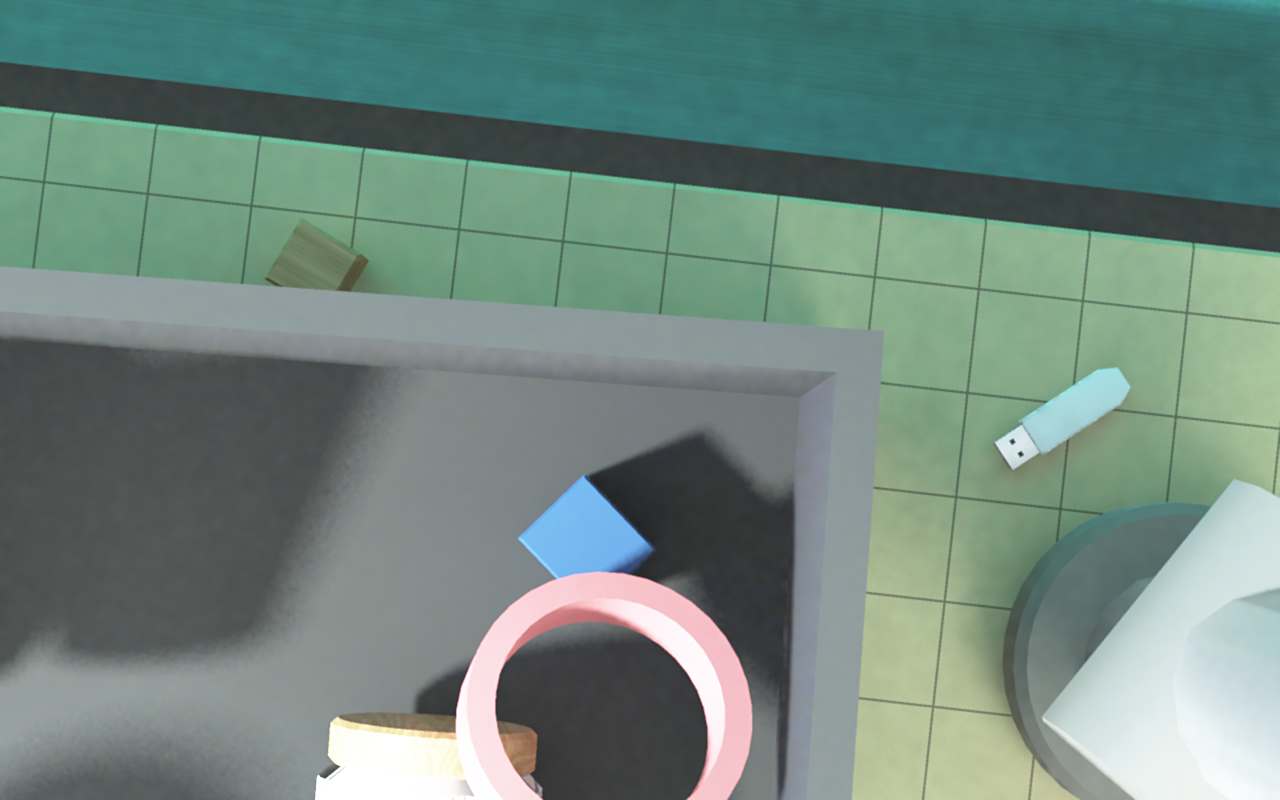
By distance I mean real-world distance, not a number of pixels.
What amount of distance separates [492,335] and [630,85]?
2.182 ft

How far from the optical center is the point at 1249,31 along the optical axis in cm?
107.5

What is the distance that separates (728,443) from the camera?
2.995 feet

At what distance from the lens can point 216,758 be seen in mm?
908

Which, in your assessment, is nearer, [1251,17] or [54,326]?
[54,326]

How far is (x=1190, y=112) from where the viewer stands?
1.280m

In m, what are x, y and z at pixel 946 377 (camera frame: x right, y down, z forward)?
(0.110, -0.008, 0.918)

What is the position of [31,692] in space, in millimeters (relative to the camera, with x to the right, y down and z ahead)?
(-217, 104, 909)

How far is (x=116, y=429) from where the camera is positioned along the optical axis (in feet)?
2.995

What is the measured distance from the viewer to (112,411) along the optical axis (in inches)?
35.95

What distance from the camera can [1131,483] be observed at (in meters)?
0.916

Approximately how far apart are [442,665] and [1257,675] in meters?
0.329

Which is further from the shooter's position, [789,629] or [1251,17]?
[1251,17]

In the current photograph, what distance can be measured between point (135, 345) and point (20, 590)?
0.100 meters

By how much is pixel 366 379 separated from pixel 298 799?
0.151 m

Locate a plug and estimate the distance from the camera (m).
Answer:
(1063, 416), 0.909 m

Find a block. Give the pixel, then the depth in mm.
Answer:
(586,535), 875 mm

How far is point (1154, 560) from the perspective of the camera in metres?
0.880
